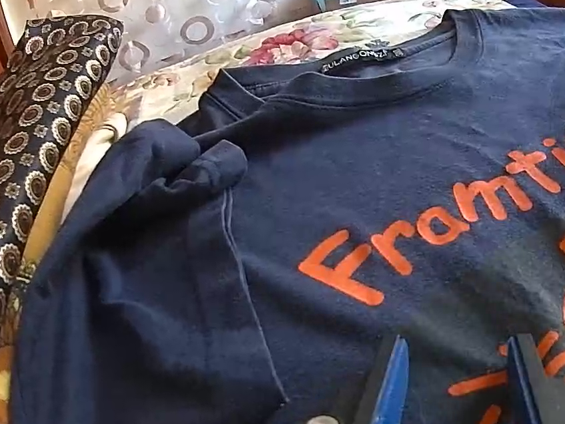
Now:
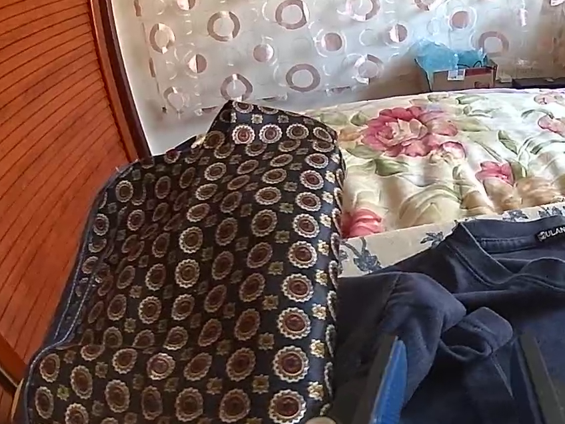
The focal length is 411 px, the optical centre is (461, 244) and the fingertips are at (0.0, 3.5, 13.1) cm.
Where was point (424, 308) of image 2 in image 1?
[131, 142]
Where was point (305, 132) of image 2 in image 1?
[84, 26]
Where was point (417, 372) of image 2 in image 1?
[105, 205]
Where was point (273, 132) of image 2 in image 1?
[58, 35]
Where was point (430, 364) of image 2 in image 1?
[126, 195]
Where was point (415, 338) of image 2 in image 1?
[112, 171]
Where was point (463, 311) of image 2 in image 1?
[194, 147]
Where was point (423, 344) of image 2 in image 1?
[118, 175]
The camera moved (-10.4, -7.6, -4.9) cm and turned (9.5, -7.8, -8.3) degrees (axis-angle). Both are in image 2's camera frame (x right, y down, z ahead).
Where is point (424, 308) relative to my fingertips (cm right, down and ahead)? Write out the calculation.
Match in image 1: (131, 142)
Lens distortion: too large to triangulate
Estimated depth ~ 21.5 cm
Right of the camera = (x - centre x) * depth / focal length = (424 - 461) * 21.5 / 411 = -1.9 cm
Down from the camera = (y - centre y) * depth / focal length = (308 - 244) * 21.5 / 411 = 3.3 cm
From the fingertips = (right, down, depth) - fingertips = (-1.9, 3.3, 21.5) - (0.0, 3.5, 13.1) = (-1.9, -0.2, 8.4) cm
Would closing now pinch that exact spot? no
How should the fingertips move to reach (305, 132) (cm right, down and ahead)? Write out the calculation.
Match in image 1: (84, 26)
Lens distortion: too large to triangulate
Estimated depth ~ 26.7 cm
Right of the camera ~ -11.0 cm
Down from the camera ~ -7.8 cm
From the fingertips = (right, down, depth) - fingertips = (-11.0, -7.8, 26.7) - (0.0, 3.5, 13.1) = (-11.0, -11.3, 13.6) cm
Would closing now pinch that exact spot? no
